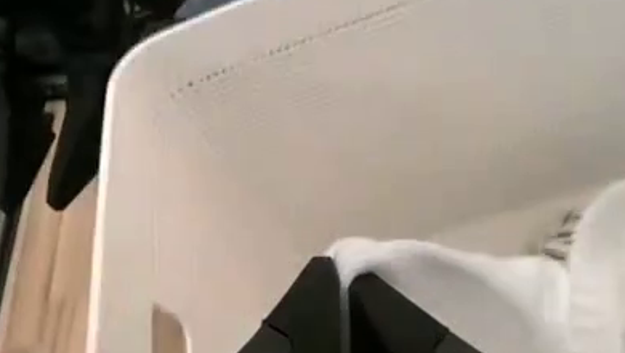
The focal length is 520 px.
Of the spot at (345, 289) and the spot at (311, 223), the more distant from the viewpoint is the spot at (311, 223).
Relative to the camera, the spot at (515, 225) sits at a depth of 352 millimetres.
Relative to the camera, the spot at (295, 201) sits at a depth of 300 millimetres.
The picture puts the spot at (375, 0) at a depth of 216 millimetres.
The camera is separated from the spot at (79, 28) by 281 millimetres.
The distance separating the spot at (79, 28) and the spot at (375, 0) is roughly 167 millimetres.
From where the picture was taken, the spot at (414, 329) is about 74 millimetres away.
